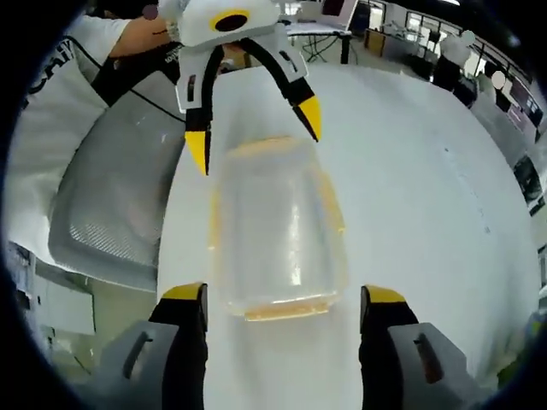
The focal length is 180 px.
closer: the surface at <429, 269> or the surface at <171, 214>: surface at <429, 269>
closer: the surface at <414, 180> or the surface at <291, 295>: surface at <291, 295>
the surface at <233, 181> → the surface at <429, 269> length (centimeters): 31.6
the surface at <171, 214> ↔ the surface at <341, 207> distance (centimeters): 25.3
